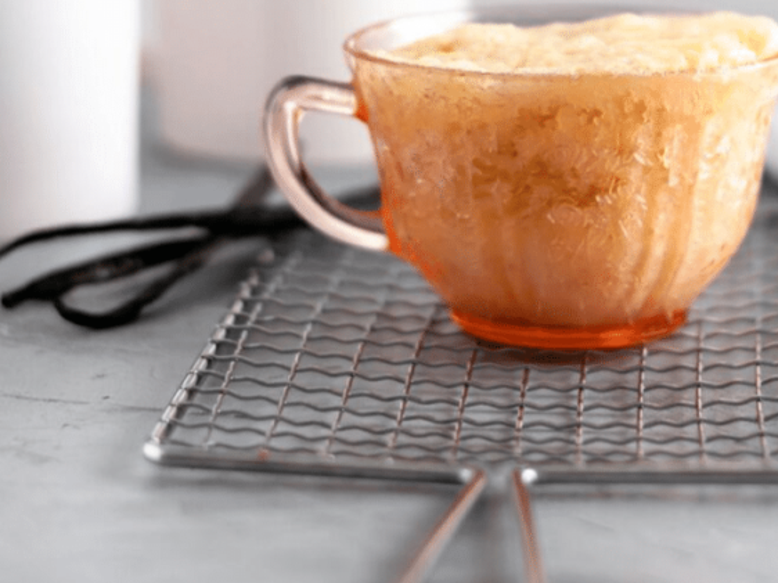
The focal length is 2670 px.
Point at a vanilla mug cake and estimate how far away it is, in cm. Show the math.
Pixel: (550, 162)
Endpoints: (270, 162), (763, 158)
Apparent size = sqrt((763 - 270)**2 + (162 - 158)**2) = 493 px
True size ~ 9.9 cm
Depth = focal length * true size / apparent size = 2670 * 9.9 / 493 = 53.6 cm
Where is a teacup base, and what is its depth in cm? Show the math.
Pixel: (569, 334)
Endpoints: (453, 319), (683, 324)
Apparent size = sqrt((683 - 453)**2 + (324 - 319)**2) = 230 px
True size ~ 4.7 cm
Depth = focal length * true size / apparent size = 2670 * 4.7 / 230 = 54.6 cm
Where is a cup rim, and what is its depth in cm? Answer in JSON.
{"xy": [543, 15], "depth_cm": 60.6}
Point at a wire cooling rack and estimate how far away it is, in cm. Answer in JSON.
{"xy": [515, 406], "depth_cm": 51.2}
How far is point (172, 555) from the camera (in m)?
0.464
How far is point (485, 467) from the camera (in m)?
0.481
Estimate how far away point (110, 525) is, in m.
0.474
